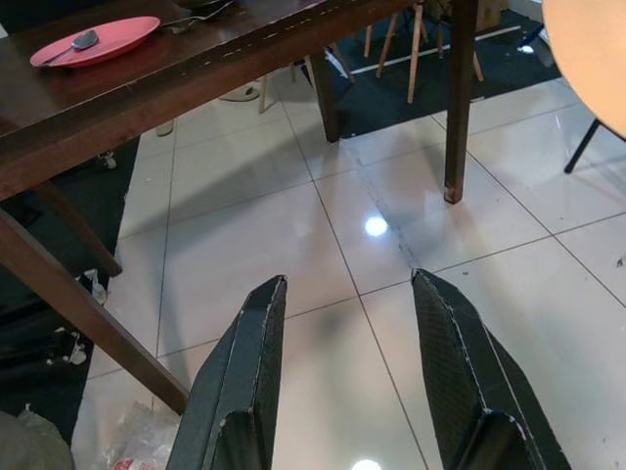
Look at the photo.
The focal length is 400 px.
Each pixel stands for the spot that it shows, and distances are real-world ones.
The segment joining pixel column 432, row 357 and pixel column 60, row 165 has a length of 0.546 meters.
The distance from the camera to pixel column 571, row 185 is 1.157 meters.
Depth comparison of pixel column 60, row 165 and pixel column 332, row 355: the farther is pixel column 332, row 355.
